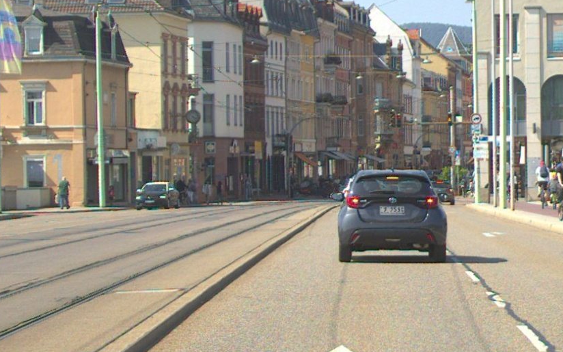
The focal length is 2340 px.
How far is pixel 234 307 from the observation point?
2431cm

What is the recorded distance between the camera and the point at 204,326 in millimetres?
21208

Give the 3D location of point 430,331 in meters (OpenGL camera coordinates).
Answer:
(1.34, -1.40, -21.15)

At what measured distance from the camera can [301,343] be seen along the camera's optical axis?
19.7 meters

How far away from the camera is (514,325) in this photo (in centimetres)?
2167

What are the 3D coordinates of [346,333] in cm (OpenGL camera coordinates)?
(57, -138, -2065)

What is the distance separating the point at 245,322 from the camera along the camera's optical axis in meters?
22.1

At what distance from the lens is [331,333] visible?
20621 millimetres

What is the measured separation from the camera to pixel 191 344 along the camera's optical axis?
19.5m

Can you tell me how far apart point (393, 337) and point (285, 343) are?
1.03m

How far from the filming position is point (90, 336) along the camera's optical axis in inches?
752

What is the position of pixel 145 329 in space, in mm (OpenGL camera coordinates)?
(-1155, -1292, -19947)

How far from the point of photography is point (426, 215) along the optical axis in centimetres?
3633
